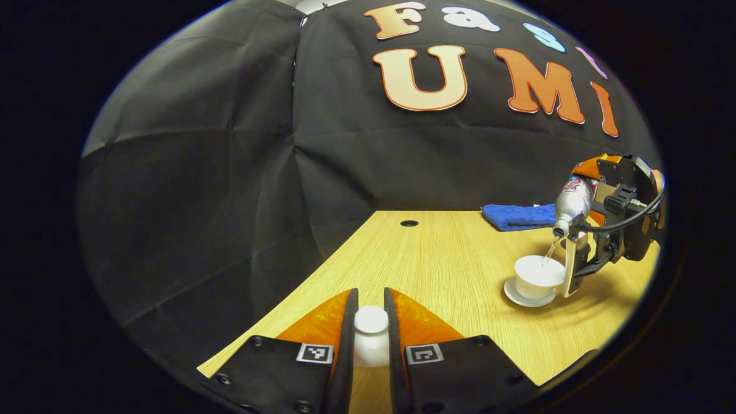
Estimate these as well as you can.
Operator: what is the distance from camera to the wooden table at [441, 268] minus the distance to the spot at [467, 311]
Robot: 131 millimetres
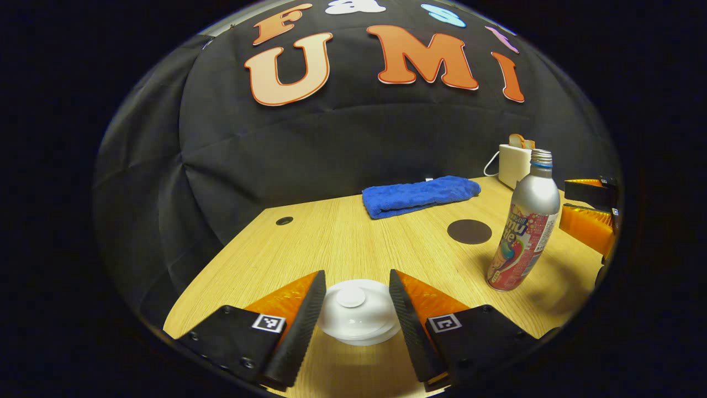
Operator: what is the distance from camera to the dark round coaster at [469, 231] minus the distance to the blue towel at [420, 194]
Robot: -143 millimetres
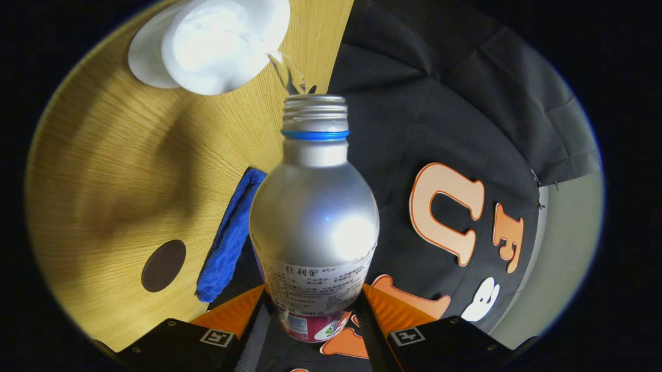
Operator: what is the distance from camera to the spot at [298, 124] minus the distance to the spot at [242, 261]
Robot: -389 millimetres
